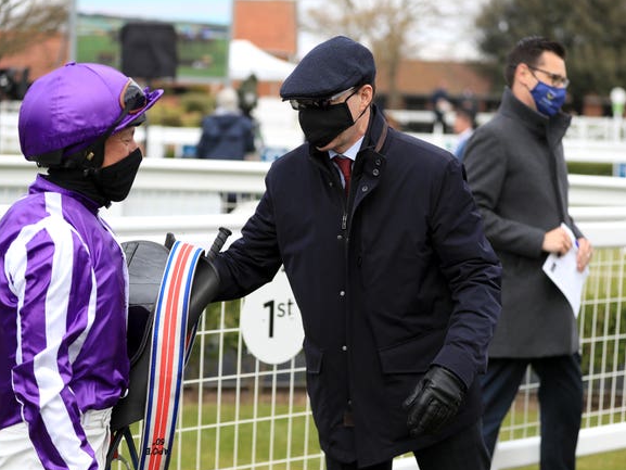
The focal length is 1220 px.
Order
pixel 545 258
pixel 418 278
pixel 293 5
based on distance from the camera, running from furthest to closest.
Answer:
pixel 293 5, pixel 545 258, pixel 418 278

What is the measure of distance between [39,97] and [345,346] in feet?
3.59

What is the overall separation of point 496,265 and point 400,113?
125 feet

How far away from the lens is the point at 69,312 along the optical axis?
2.70m

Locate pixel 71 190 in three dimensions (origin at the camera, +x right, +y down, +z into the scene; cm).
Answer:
(-57, -11, 290)

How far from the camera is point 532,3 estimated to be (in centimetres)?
5741

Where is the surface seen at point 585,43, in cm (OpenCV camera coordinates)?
(1258, -882, 5671)

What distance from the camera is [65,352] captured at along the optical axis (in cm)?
269

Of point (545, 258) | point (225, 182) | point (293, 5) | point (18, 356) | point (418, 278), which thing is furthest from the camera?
point (293, 5)

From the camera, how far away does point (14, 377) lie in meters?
2.68

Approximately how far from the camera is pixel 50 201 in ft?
9.29

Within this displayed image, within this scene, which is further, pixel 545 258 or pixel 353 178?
pixel 545 258

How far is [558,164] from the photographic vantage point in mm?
4942

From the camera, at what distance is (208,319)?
4325 mm

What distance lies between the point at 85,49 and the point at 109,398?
25.6 m

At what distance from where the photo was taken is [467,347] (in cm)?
322

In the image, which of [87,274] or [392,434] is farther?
[392,434]

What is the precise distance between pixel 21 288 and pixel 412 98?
59.6 metres

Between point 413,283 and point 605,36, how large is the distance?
183 feet

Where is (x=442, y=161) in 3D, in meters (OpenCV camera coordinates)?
(0.35, -0.20, 3.35)

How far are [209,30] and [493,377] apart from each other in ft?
83.1

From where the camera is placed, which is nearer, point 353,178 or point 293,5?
point 353,178

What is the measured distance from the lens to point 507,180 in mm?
4878
